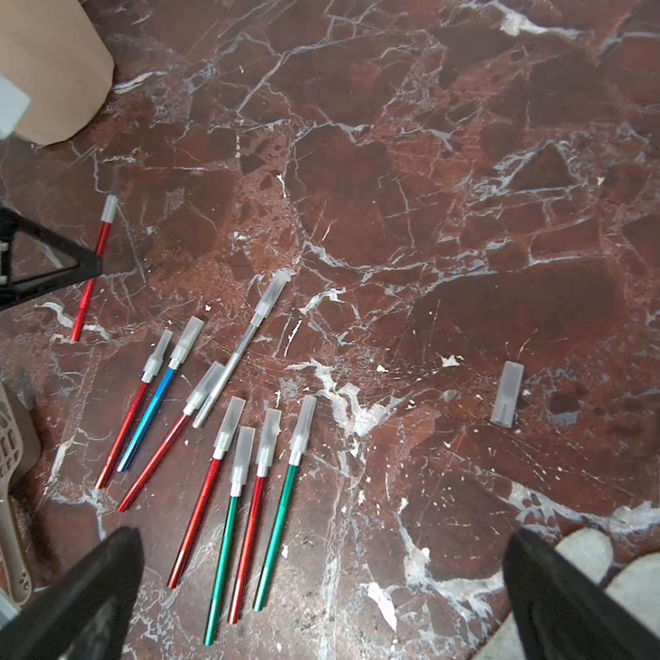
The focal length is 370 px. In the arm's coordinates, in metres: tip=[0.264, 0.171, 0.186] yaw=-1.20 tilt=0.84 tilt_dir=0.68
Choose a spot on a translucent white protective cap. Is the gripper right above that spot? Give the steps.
Translucent white protective cap: pixel (187, 337)
Spot straight below the gripper: (402, 496)
Error right in the picture ≈ -0.183 m
Error up in the picture ≈ 0.117 m
Picture right, in the arm's axes = (cos(yaw), sin(yaw)) = (cos(-1.20), sin(-1.20)) = (0.362, -0.932)
Picture up, in the arm's axes = (-sin(yaw), cos(yaw)) = (0.932, 0.362)
Move = error right · picture right + error up · picture up = -0.183 · (0.362, -0.932) + 0.117 · (0.932, 0.362) = (0.043, 0.213) m
Target = tip + move = (0.264, 0.171) + (0.043, 0.213) = (0.307, 0.384) m
Length of the move = √(0.043² + 0.213²) = 0.217 m
Lined up (within 0.02 m)? 0.217 ≥ 0.02, so no
